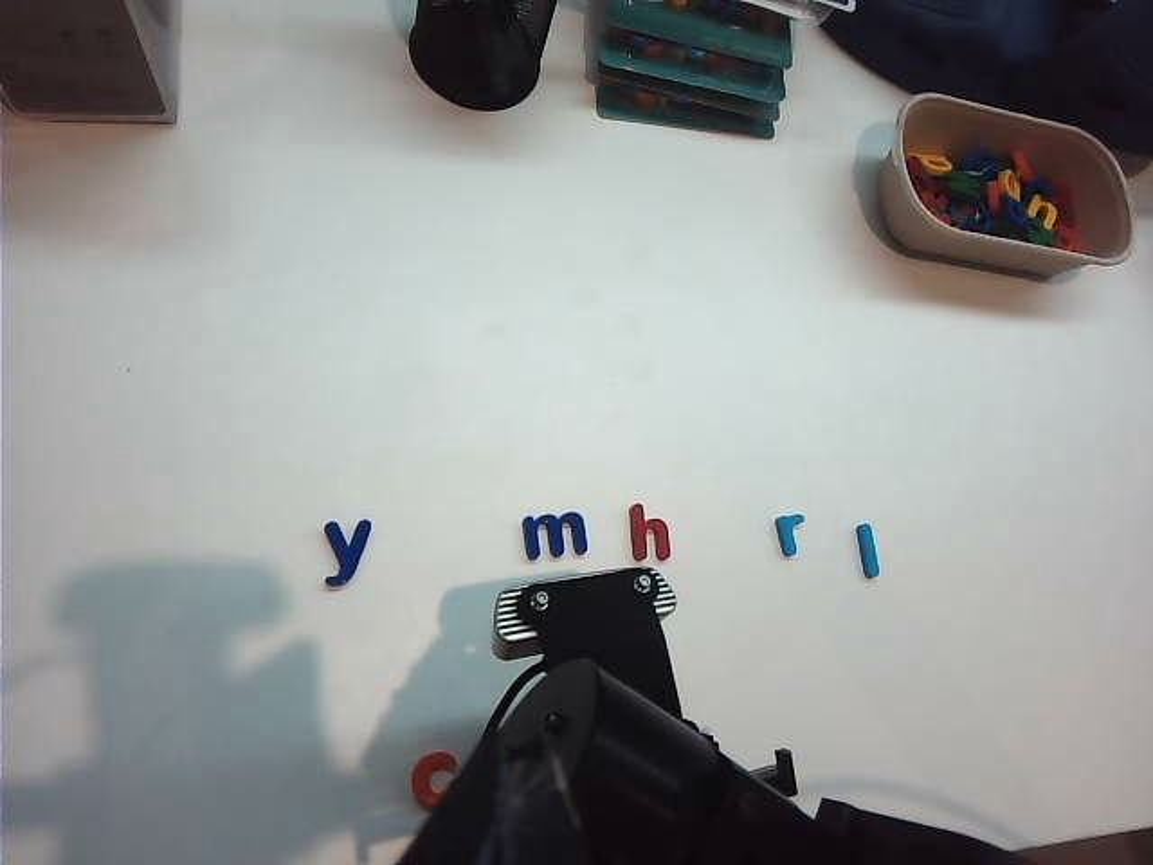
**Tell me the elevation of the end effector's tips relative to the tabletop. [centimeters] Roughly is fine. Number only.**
33

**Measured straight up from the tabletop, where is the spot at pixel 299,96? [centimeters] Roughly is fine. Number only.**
0

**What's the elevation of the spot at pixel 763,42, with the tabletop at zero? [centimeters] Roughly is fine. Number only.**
4

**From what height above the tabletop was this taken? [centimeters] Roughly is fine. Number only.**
43

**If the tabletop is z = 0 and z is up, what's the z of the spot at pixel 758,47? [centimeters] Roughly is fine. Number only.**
4

